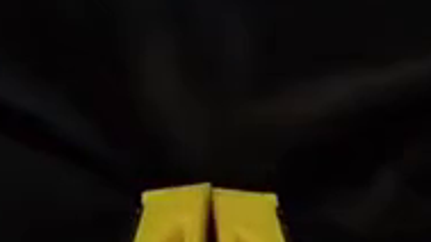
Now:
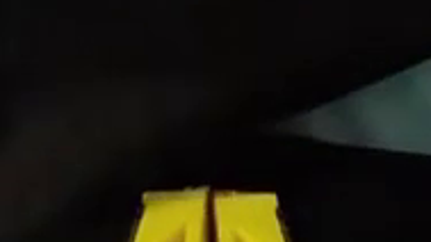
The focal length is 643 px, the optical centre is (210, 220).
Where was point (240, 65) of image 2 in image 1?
out of view
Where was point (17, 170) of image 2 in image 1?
out of view
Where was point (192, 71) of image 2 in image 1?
out of view
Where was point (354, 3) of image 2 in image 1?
out of view
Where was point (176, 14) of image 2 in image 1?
out of view
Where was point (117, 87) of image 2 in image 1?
out of view
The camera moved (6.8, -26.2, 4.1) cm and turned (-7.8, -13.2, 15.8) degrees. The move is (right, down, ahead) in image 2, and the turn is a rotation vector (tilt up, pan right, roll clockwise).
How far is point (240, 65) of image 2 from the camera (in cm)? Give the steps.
Match in image 1: out of view, so can't triangulate
Depth ≈ 19.7 cm
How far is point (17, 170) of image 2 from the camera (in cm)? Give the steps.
Match in image 1: out of view, so can't triangulate
Depth ≈ 16.6 cm
